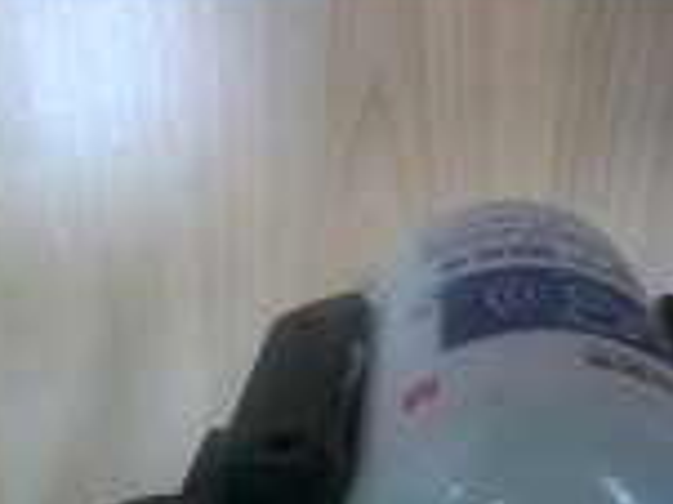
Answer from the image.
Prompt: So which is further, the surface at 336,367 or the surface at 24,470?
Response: I think the surface at 24,470.

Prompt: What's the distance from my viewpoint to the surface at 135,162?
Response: Looks like 0.251m.

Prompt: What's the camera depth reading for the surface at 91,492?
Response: About 0.283m from the camera.

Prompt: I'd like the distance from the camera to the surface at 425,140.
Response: Estimated at 0.245m.

